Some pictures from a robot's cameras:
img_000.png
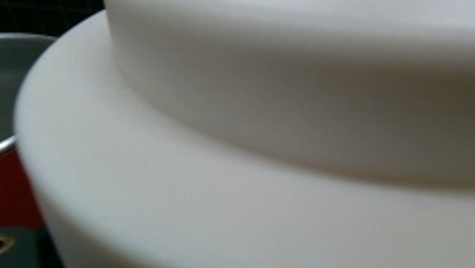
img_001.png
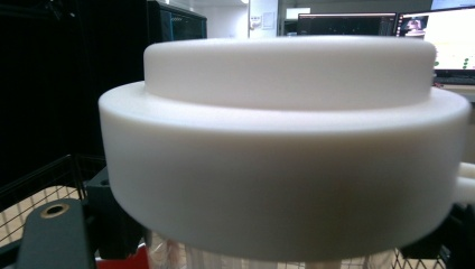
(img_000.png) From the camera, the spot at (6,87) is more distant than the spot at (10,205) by 6.3 cm.
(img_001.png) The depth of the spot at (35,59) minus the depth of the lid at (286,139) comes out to 98.5 cm.
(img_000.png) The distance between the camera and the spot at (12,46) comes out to 15.2 cm.
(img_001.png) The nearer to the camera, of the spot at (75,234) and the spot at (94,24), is the spot at (75,234).
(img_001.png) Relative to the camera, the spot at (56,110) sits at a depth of 118.0 cm.
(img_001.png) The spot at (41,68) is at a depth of 106.2 cm.
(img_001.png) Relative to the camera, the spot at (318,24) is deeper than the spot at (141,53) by 46.9 cm.
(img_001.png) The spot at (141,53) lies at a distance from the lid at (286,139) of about 125.8 cm.
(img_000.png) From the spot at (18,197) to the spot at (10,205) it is 0.2 cm.
